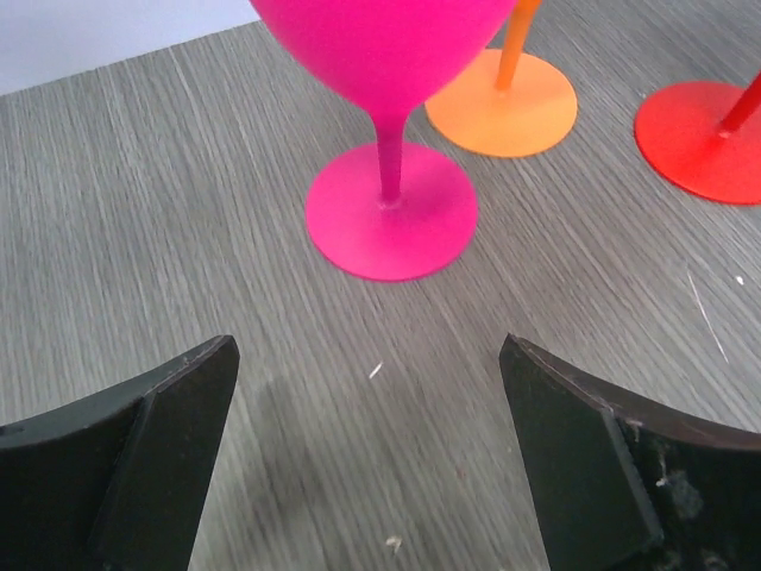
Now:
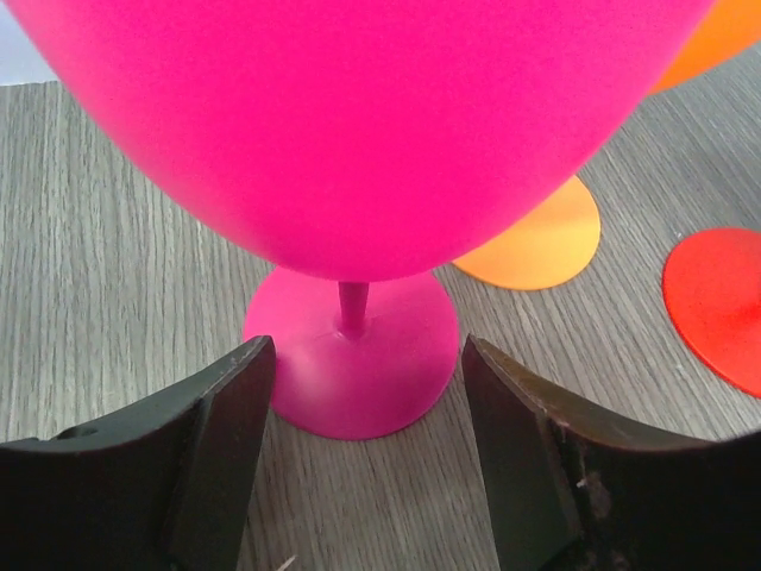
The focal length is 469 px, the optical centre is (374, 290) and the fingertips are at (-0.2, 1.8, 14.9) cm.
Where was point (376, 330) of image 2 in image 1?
[411, 199]
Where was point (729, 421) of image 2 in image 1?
[702, 223]
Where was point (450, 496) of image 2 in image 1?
[490, 307]
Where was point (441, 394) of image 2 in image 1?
[470, 239]
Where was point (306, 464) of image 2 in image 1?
[375, 303]
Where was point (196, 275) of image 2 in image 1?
[258, 189]
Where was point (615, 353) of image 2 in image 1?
[603, 190]
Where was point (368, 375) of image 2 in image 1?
[410, 232]
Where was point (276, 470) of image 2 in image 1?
[354, 311]
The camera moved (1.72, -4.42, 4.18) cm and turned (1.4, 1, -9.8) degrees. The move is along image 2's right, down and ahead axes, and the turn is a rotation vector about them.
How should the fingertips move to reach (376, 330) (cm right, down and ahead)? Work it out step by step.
In image 1: (411, 199)
Lens distortion: small
Without the rotation = (411, 199) rotated by (-1.4, -1, 9.8) degrees = (417, 218)
Disparity in y = 218 - 330 = -112 px
Pixels from centre = 218 - 290 = -72 px
Depth = (focal length * move down - pixels from centre * move ahead) / disparity = (469 * (-4.42) - (-72) * 4.18) / (-112) = (-2072.98 - (-300.96)) / (-112) = -1772.02 / (-112) = 15.8 cm
Right of the camera = (x - centre x) * depth / focal length = (376 - 374) * 15.8 / 469 = 0.1 cm
Down from the camera = (y - centre y) * depth / focal length = (330 - 290) * 15.8 / 469 = 1.3 cm
From the fingertips = (right, down, depth) - fingertips = (0.1, 1.3, 15.8) - (-0.2, 1.8, 14.9) = (0.3, -0.5, 0.9) cm
If I closed now, would that point be between the fingertips? maybe
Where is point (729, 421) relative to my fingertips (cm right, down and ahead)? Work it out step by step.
In image 1: (702, 223)
Lens distortion: small
Without the rotation = (702, 223) rotated by (-1.4, -1, 9.8) degrees = (695, 291)
Disparity in y = 291 - 421 = -130 px
Pixels from centre = 291 - 290 = 1 px
Depth = (focal length * move down - pixels from centre * move ahead) / disparity = (469 * (-4.42) - 1 * 4.18) / (-130) = (-2072.98 - 4.18) / (-130) = -2077.16 / (-130) = 16.0 cm
Right of the camera ~ 12.3 cm
Down from the camera ~ 4.5 cm
From the fingertips = (right, down, depth) - fingertips = (12.3, 4.5, 16.0) - (-0.2, 1.8, 14.9) = (12.5, 2.7, 1.1) cm
If I closed now, would that point be between the fingertips? no
